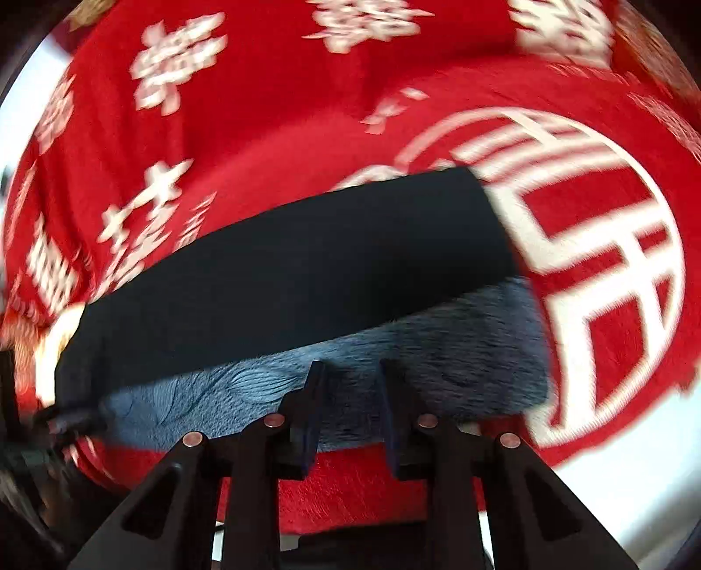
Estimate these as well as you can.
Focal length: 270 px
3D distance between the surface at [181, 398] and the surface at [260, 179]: 22cm.
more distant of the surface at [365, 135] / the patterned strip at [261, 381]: The surface at [365, 135].
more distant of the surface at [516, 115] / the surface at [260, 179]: The surface at [260, 179].
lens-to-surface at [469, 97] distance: 20cm.
